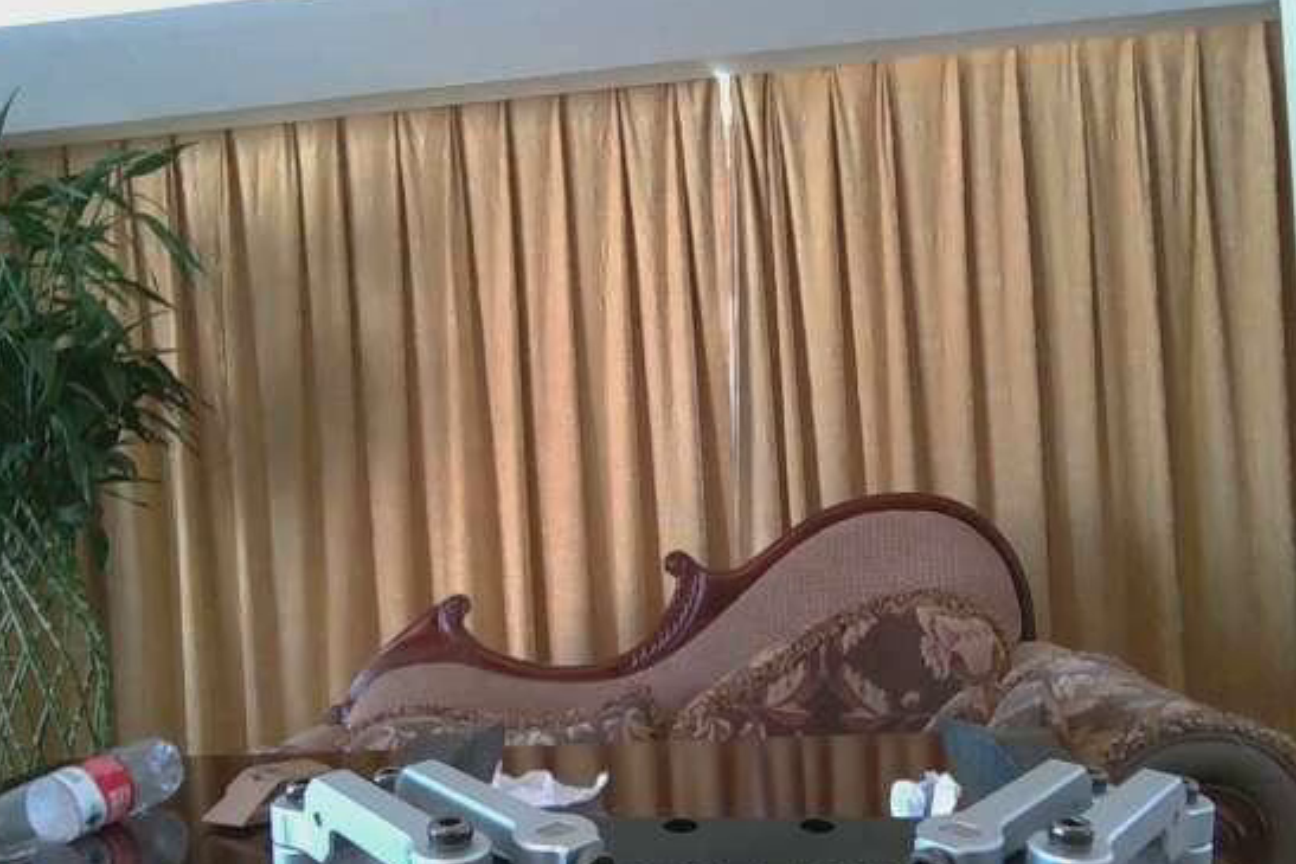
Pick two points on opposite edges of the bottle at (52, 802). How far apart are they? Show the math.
True size ≈ 6.2 cm
Edges: (41, 776), (69, 841)
Size in the image = √((69 − 41)² + (841 − 776)²) = 71 px
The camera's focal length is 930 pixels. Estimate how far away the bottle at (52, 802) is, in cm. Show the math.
Depth = focal length × true size / size in the image = 930 × 6.2 / 71 = 81.2 cm
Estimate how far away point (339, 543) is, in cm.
289.5
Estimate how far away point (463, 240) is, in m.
2.84
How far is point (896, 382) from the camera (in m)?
2.74
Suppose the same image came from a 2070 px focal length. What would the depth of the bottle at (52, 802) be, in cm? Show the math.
Depth = focal length × true size / size in the image = 2070 × 6.2 / 71 = 180.8 cm
